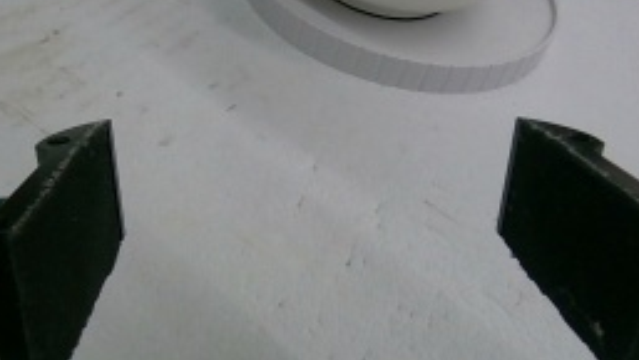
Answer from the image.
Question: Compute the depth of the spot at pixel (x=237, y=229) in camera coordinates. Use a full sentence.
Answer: From the lens, the spot at pixel (x=237, y=229) is about 6.9 inches away.

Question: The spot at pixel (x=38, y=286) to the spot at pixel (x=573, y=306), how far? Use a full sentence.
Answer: The vector from the spot at pixel (x=38, y=286) to the spot at pixel (x=573, y=306) has a length of 3.5 inches.

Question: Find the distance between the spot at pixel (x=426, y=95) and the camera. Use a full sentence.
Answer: The spot at pixel (x=426, y=95) sits 9.7 inches from the camera.

